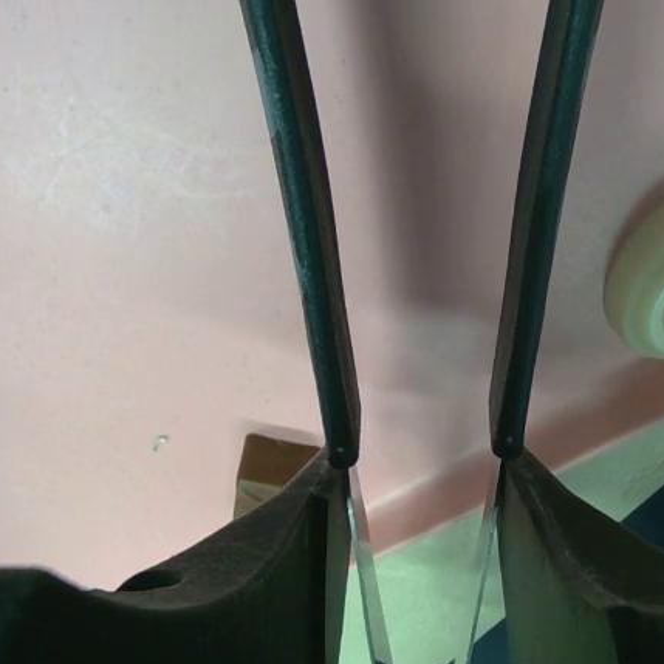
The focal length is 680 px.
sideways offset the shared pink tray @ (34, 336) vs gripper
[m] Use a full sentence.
Laterally, the shared pink tray @ (34, 336) lies away from the gripper tips by 0.092 metres left.
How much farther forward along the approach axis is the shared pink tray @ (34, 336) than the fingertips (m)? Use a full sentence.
The forward offset of the shared pink tray @ (34, 336) from the gripper's fingertips along the tool axis is 0.025 metres.
